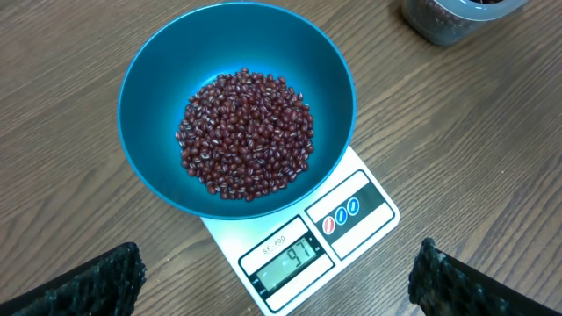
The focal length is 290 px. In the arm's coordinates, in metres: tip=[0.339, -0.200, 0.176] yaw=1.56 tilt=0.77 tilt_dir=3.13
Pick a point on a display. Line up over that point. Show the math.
Display: pixel (285, 264)
Where the gripper would land: (279, 255)
Offset right in the picture ≈ 0.006 m
Offset up in the picture ≈ -0.008 m
Picture right, in the arm's axes = (cos(yaw), sin(yaw)) = (cos(1.56), sin(1.56)) = (0.011, 1.000)
Picture up, in the arm's axes = (-sin(yaw), cos(yaw)) = (-1.000, 0.011)
Move = offset right * picture right + offset up * picture up = 0.006 * (0.011, 1.000) + (-0.008) * (-1.000, 0.011) = (0.008, 0.006) m
New position = tip + move = (0.339, -0.200) + (0.008, 0.006) = (0.347, -0.194) m
Distance to move = sqrt(0.008^2 + 0.006^2) = 0.010 m
Already lined up (within 0.02 m)? 0.010 < 0.02, so yes
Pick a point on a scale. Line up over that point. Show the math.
Scale: pixel (342, 220)
Where the gripper would land: (279, 255)
Offset right in the picture ≈ 0.058 m
Offset up in the picture ≈ 0.030 m
Picture right, in the arm's axes = (cos(yaw), sin(yaw)) = (cos(1.56), sin(1.56)) = (0.011, 1.000)
Picture up, in the arm's axes = (-sin(yaw), cos(yaw)) = (-1.000, 0.011)
Move = offset right * picture right + offset up * picture up = 0.058 * (0.011, 1.000) + 0.030 * (-1.000, 0.011) = (-0.029, 0.058) m
New position = tip + move = (0.339, -0.200) + (-0.029, 0.058) = (0.310, -0.142) m
Distance to move = sqrt((-0.029)^2 + 0.058^2) = 0.065 m
Already lined up (within 0.02 m)? 0.065 >= 0.02, so no
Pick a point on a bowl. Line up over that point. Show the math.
Bowl: pixel (325, 80)
Where the gripper would land: (279, 255)
Offset right in the picture ≈ 0.037 m
Offset up in the picture ≈ 0.136 m
Picture right, in the arm's axes = (cos(yaw), sin(yaw)) = (cos(1.56), sin(1.56)) = (0.011, 1.000)
Picture up, in the arm's axes = (-sin(yaw), cos(yaw)) = (-1.000, 0.011)
Move = offset right * picture right + offset up * picture up = 0.037 * (0.011, 1.000) + 0.136 * (-1.000, 0.011) = (-0.136, 0.038) m
New position = tip + move = (0.339, -0.200) + (-0.136, 0.038) = (0.203, -0.162) m
Distance to move = sqrt((-0.136)^2 + 0.038^2) = 0.141 m
Already lined up (within 0.02 m)? 0.141 >= 0.02, so no
